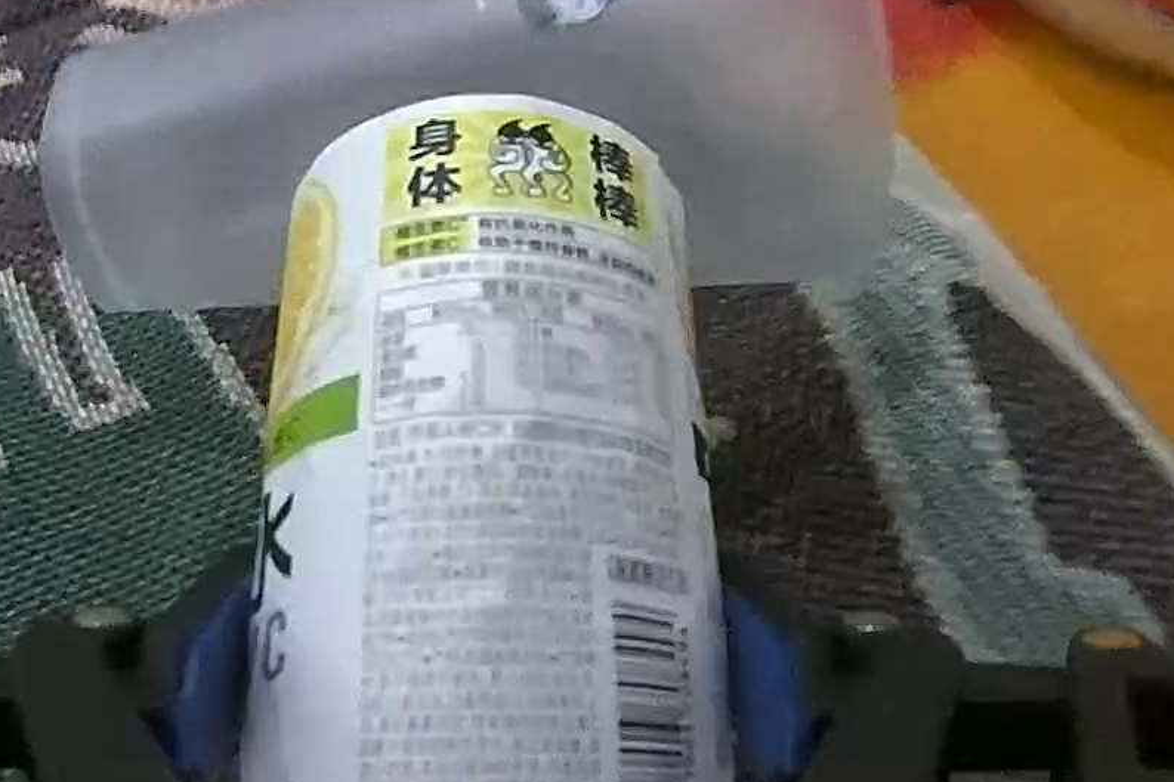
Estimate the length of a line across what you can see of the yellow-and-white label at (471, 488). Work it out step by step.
Physical size ≈ 5.2 cm
Opposite edges: (265, 492), (707, 485)
Size in pixels = sqrt((707 - 265)^2 + (492 - 485)^2) = 442 px
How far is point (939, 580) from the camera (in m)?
0.196
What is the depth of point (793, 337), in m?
0.220
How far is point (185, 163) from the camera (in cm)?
19.7
